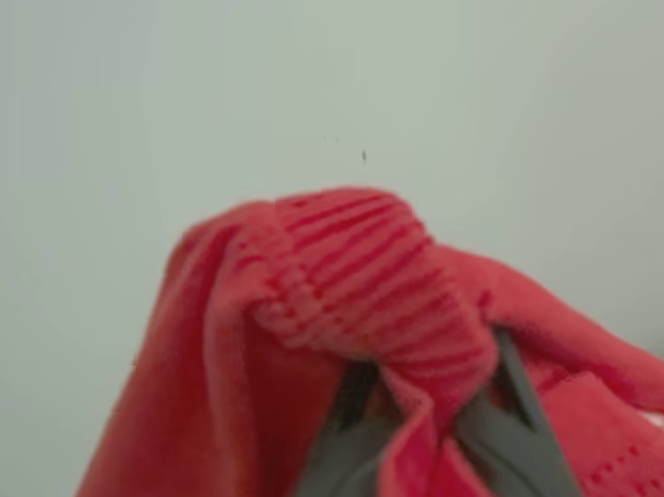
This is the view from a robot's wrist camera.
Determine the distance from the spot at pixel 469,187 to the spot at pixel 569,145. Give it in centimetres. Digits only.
13.2
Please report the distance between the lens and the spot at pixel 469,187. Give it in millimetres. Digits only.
650
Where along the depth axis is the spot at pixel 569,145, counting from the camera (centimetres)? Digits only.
69.9
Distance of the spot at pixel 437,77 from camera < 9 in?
no
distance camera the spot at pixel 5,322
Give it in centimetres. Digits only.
47.6
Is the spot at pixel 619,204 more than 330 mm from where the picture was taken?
yes
